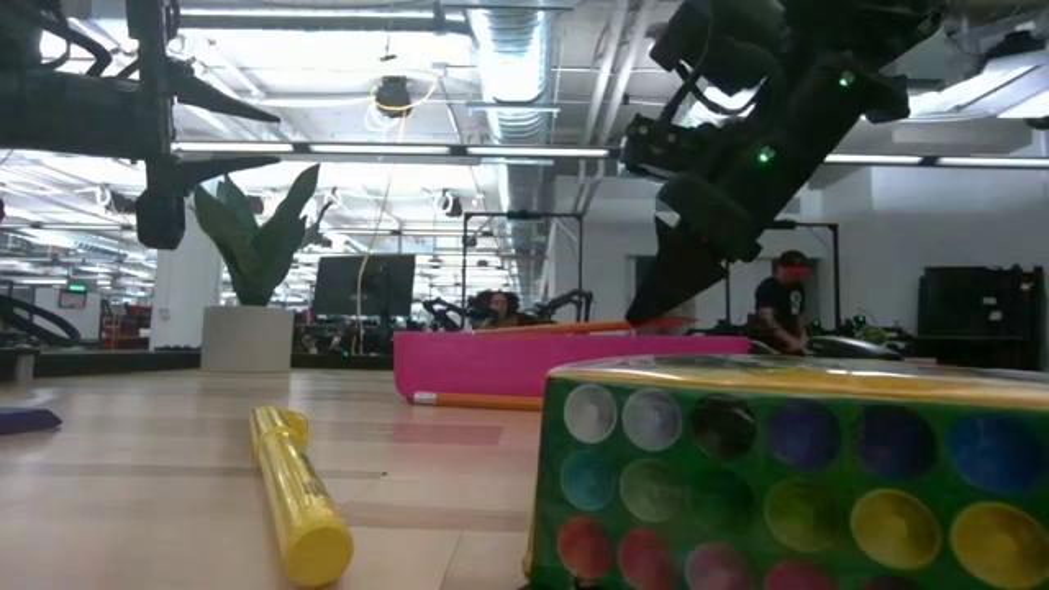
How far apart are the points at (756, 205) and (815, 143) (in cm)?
4.9
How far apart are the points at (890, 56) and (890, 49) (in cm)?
1.0
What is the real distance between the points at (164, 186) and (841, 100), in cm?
48.0
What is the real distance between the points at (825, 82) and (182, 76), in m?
0.43
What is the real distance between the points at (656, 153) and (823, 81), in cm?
10.2
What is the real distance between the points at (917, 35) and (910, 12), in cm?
1.5
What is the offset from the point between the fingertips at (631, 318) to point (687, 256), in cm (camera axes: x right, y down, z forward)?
3.1, -4.3, -3.2
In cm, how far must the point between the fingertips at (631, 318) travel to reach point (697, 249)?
7.7
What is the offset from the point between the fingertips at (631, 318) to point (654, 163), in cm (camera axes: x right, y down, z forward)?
0.9, -10.5, -3.2
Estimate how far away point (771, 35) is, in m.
0.31
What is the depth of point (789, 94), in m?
0.32
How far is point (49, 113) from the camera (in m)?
0.37
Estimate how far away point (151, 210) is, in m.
0.41
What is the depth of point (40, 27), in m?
0.39
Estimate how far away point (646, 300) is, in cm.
36.9
